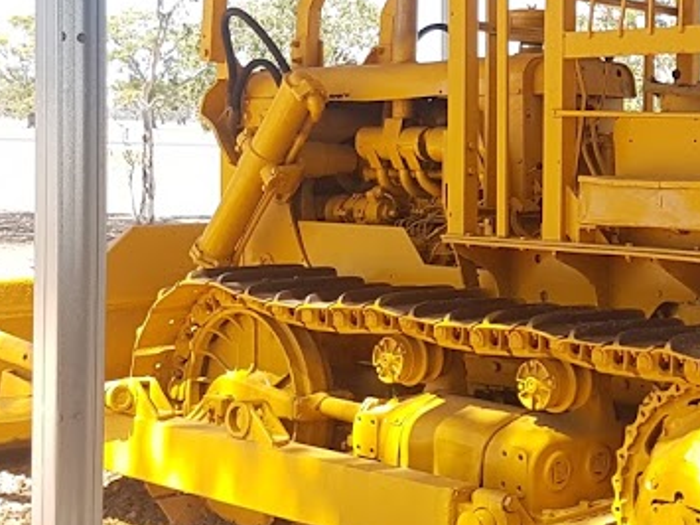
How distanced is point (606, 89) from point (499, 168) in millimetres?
561

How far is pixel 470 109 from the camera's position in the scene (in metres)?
6.08

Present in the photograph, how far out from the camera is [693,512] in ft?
15.6

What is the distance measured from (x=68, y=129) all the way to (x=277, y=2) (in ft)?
81.4

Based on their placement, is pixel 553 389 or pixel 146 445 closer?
pixel 553 389

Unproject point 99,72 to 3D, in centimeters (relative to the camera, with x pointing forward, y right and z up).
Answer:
(479, -80, 62)

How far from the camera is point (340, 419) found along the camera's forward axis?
6698 mm

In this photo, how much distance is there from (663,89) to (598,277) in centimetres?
84

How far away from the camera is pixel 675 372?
4.90 meters

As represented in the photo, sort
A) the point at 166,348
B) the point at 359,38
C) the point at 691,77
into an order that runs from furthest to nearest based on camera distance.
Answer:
1. the point at 359,38
2. the point at 166,348
3. the point at 691,77

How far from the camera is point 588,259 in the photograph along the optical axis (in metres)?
5.82

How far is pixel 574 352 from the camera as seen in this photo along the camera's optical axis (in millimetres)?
5283

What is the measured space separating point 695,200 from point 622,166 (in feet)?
2.03

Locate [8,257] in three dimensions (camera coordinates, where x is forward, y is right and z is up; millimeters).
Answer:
(21334, -4749, 102)

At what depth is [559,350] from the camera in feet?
17.4

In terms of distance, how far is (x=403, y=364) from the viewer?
629 cm

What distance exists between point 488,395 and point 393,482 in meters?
0.83

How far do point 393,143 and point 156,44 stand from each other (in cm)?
1958

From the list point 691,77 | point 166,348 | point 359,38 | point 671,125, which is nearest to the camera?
point 671,125

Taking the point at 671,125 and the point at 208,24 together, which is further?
the point at 208,24

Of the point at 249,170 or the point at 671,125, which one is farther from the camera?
the point at 249,170

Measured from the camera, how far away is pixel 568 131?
5643 millimetres

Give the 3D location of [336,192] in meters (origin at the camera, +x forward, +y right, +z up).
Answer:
(7.59, -0.07, 0.37)
